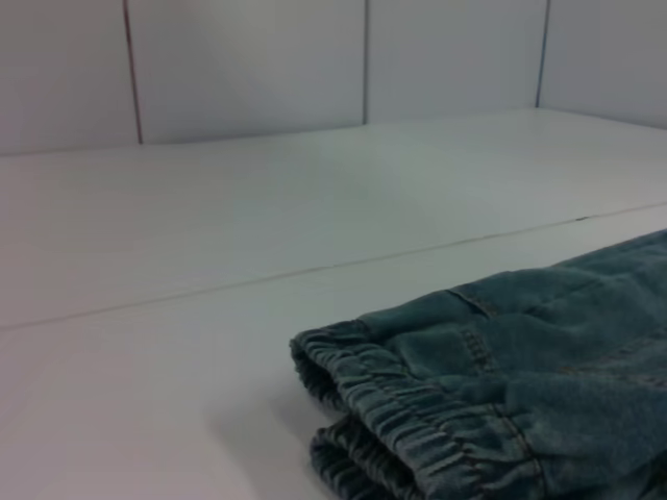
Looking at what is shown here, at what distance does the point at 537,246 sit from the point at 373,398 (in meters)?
0.338

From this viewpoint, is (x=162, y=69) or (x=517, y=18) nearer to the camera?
(x=162, y=69)

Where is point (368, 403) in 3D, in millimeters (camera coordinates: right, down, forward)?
(18, 63, 267)

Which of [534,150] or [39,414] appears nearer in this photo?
[39,414]

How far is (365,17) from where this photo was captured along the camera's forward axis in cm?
107.2

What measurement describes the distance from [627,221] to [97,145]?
28.71 inches

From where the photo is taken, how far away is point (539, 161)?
86.2 centimetres

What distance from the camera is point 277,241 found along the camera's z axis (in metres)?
0.570

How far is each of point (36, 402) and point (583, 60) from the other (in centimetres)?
116.1

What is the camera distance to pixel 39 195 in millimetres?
721

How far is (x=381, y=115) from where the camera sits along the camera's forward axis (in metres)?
1.152

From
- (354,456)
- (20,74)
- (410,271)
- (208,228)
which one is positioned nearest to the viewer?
(354,456)

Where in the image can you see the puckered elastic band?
[396, 417]

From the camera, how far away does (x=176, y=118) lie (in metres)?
0.990

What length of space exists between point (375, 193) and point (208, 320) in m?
0.344

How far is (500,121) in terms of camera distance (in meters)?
1.163

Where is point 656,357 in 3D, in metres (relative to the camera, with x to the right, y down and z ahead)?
(0.172, 0.054, 0.334)

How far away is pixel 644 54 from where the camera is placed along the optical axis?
1.097 metres
